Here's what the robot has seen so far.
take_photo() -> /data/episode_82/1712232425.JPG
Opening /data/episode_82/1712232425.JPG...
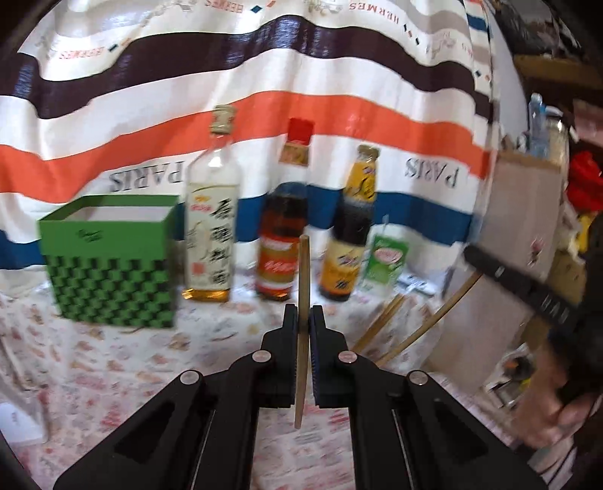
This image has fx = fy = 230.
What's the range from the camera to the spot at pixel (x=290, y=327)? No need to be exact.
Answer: 10 centimetres
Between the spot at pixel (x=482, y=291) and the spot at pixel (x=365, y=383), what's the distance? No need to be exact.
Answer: 45 centimetres
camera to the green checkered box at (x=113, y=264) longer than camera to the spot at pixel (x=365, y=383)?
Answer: Yes
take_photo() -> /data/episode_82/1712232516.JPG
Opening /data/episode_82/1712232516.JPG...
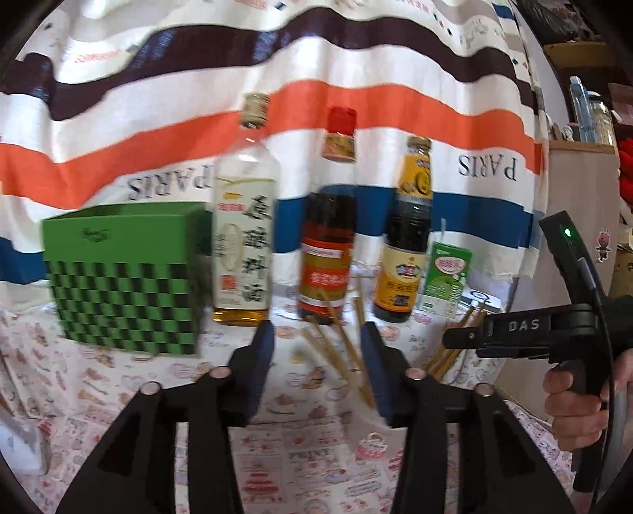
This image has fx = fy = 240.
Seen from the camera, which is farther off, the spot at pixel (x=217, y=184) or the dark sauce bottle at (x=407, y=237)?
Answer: The dark sauce bottle at (x=407, y=237)
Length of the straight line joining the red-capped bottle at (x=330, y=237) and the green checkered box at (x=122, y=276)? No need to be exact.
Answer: 21 centimetres
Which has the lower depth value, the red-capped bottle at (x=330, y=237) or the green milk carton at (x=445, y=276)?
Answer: The red-capped bottle
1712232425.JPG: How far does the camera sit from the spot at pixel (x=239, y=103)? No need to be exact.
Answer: 26 centimetres
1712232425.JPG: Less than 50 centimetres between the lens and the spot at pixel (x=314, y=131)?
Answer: Yes
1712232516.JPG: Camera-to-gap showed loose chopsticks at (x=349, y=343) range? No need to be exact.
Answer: 26 centimetres
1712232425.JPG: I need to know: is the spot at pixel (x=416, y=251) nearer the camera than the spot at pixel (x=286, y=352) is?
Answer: No
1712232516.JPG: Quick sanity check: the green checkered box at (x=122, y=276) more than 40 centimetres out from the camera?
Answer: No
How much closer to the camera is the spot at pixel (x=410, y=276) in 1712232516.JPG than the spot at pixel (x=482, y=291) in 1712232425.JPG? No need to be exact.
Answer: 7 centimetres
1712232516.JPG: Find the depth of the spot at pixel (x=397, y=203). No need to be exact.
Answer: 28 centimetres
